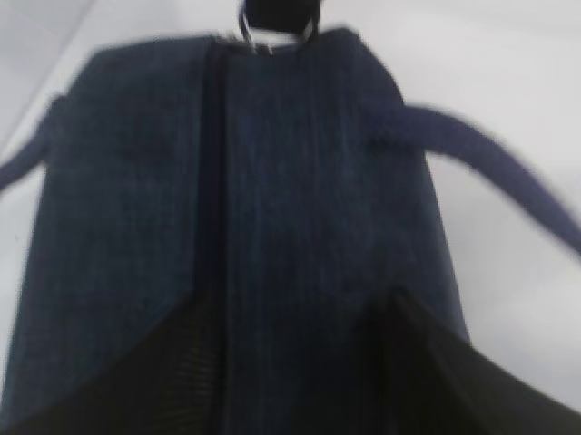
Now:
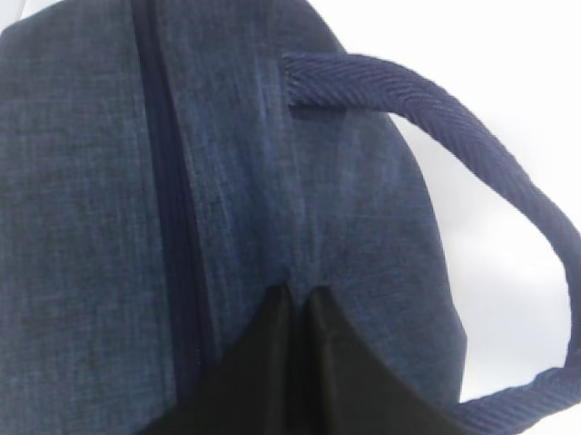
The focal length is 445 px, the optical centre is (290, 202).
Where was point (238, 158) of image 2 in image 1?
[323, 183]
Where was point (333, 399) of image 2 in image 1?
on the gripper
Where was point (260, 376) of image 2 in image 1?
on the gripper
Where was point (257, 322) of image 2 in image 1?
on the gripper
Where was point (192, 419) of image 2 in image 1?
on the gripper
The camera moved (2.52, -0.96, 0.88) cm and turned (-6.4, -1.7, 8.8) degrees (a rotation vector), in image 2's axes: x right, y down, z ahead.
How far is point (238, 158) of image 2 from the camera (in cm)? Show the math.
Match in image 1: (323, 183)
Lens distortion: small
Corrected for the turn = (323, 183) rotated by (6.4, 1.7, -8.8) degrees = (330, 127)
Shift in x = 330 - 238 = 92 px
Pixels from centre = 330 - 290 = 40 px
Depth = (focal length · move right - pixels from centre · move ahead) / shift = (445 · 2.52 - 40 · 0.88) / 92 = (1121.4 - 35.2) / 92 = 1086.2 / 92 = 11.8 cm
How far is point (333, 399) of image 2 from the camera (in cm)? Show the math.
Match in image 1: it moves with the camera, so can't triangulate
Depth by eye ≈ 6.9 cm
